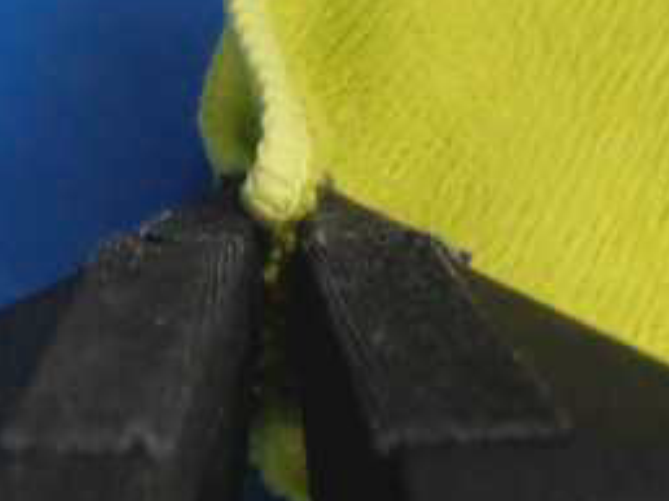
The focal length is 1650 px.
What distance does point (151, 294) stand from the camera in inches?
4.34

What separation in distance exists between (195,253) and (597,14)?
0.078m

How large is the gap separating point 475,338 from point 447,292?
0.037 ft

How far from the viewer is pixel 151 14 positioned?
0.195m

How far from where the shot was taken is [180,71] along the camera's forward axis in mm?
193

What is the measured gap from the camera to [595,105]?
0.182 meters

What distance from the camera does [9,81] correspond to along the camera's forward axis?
7.52 inches

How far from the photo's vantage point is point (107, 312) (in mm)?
105

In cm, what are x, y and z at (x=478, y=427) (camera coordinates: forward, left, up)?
(8.5, -0.7, -0.9)

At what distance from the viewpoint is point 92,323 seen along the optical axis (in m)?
0.102

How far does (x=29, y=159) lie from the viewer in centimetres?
18.7

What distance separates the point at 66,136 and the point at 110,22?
0.62 inches

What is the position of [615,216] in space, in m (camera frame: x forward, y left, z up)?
(0.181, -0.030, 0.004)

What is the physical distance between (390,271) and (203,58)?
0.082 m

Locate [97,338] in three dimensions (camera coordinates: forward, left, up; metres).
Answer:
(0.099, 0.014, -0.005)

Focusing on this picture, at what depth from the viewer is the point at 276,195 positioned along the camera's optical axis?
142 millimetres
